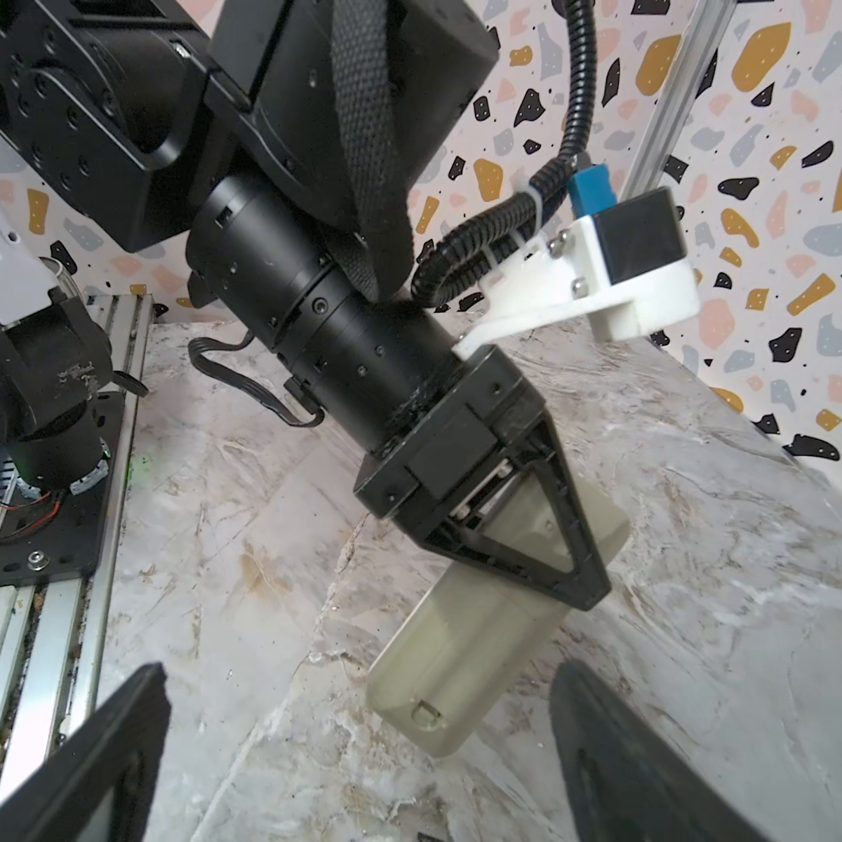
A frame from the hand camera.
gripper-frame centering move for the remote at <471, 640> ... 0.05 m to the right / 0.08 m down
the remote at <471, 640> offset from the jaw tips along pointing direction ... 0.07 m
